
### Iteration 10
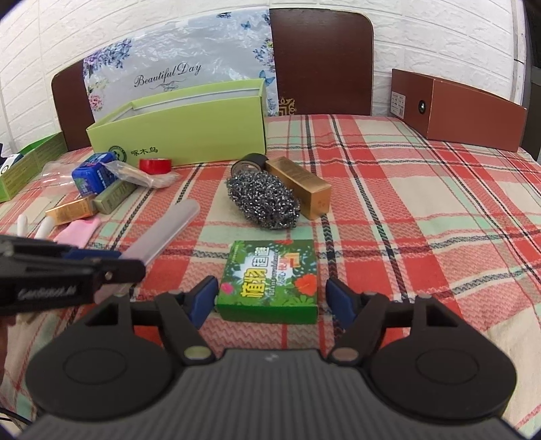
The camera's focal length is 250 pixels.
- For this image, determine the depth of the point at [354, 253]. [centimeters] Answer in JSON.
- {"value_cm": 19.0}

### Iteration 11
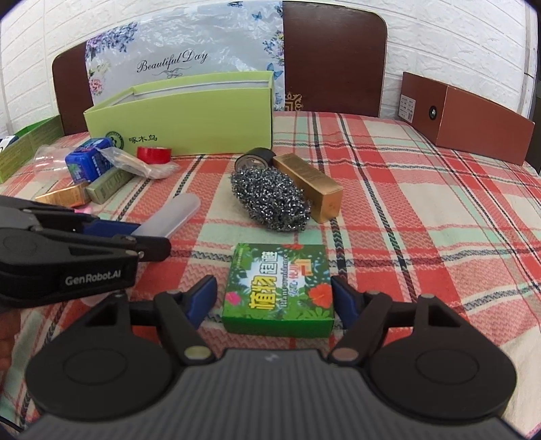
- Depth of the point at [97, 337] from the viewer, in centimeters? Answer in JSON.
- {"value_cm": 5.2}
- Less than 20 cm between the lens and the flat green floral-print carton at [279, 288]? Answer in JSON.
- {"value": true}
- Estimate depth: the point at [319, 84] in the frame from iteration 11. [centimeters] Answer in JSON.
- {"value_cm": 44.9}

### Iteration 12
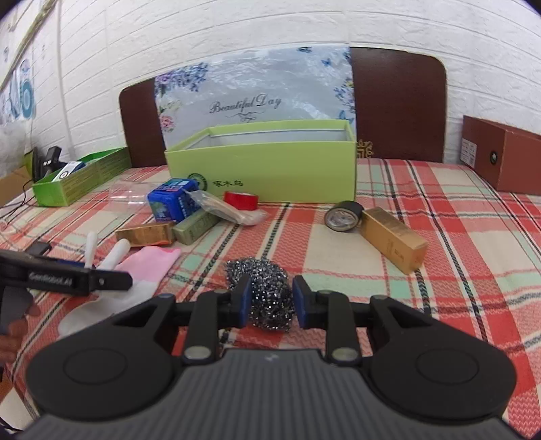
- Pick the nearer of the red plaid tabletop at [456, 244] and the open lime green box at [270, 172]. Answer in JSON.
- {"value": "red plaid tabletop"}
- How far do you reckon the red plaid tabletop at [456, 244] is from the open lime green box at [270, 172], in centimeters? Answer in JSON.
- {"value_cm": 25.1}
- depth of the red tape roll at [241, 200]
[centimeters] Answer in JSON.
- {"value_cm": 31.8}

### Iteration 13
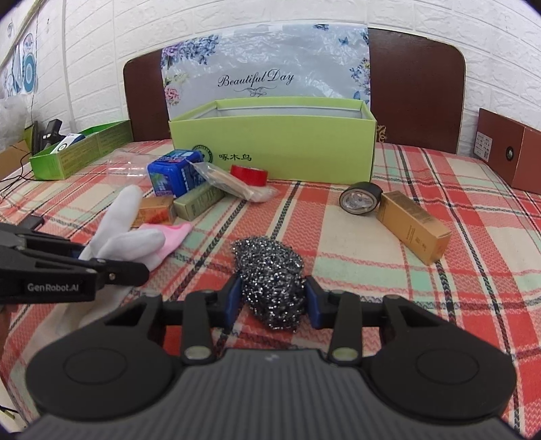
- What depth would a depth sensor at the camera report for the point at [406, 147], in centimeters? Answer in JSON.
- {"value_cm": 41.5}

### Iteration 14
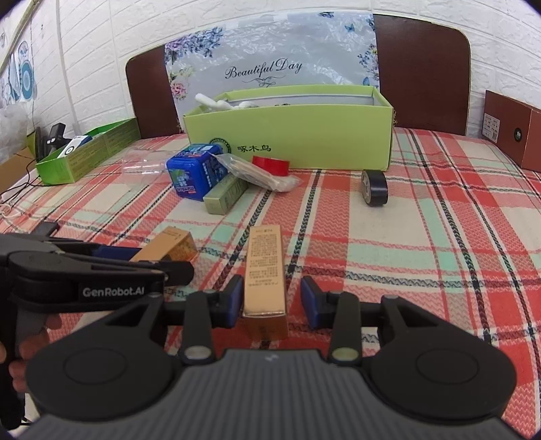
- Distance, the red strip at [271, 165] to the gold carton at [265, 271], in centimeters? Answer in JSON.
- {"value_cm": 17.8}
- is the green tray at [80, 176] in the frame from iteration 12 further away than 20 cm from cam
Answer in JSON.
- {"value": true}

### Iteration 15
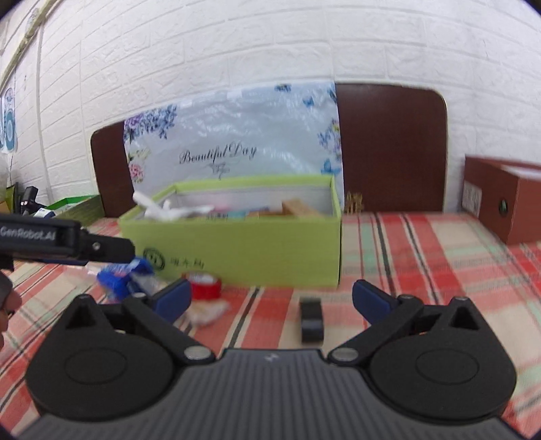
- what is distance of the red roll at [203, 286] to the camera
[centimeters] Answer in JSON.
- {"value_cm": 25.0}
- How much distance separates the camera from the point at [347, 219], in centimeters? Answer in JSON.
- {"value_cm": 41.8}
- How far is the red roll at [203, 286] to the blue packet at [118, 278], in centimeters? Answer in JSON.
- {"value_cm": 9.5}
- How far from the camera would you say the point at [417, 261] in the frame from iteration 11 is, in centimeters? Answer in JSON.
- {"value_cm": 17.2}
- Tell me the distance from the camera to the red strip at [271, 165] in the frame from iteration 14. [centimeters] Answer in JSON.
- {"value_cm": 28.9}
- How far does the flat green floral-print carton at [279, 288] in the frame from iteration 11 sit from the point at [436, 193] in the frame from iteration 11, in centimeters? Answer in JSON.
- {"value_cm": 23.8}
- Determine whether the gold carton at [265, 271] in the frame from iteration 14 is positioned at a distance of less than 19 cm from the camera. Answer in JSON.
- {"value": true}
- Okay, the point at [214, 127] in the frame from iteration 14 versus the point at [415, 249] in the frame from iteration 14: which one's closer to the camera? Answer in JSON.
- {"value": "point at [415, 249] in the frame from iteration 14"}
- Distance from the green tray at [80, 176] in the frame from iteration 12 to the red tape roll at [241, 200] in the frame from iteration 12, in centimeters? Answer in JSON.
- {"value_cm": 48.5}
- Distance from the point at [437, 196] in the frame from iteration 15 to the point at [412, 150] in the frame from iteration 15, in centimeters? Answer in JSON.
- {"value_cm": 10.3}
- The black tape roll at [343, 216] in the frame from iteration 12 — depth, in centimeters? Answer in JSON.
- {"value_cm": 26.8}
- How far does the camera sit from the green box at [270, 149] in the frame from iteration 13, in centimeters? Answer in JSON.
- {"value_cm": 30.6}
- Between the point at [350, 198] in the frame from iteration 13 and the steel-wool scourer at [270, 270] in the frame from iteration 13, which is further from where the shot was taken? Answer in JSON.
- {"value": "point at [350, 198] in the frame from iteration 13"}
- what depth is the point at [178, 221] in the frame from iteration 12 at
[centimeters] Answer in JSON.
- {"value_cm": 31.0}
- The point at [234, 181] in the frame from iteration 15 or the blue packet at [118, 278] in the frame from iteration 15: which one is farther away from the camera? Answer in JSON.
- {"value": "point at [234, 181] in the frame from iteration 15"}
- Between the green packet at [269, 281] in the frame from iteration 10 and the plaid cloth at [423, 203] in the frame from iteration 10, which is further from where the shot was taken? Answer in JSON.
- {"value": "plaid cloth"}
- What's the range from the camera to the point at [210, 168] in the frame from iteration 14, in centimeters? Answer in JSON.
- {"value_cm": 28.9}
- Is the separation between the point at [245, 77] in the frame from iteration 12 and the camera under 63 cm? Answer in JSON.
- {"value": true}
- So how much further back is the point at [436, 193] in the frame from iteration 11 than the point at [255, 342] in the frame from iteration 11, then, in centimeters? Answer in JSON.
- {"value_cm": 13.3}
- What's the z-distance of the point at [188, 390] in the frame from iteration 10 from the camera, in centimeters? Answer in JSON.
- {"value_cm": 4.2}
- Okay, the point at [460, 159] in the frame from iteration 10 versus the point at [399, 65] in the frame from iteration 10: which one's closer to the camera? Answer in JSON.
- {"value": "point at [460, 159] in the frame from iteration 10"}
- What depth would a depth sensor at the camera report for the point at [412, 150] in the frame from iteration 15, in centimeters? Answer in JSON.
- {"value_cm": 38.7}
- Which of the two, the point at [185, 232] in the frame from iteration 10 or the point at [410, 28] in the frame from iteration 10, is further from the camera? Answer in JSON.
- {"value": "point at [410, 28] in the frame from iteration 10"}
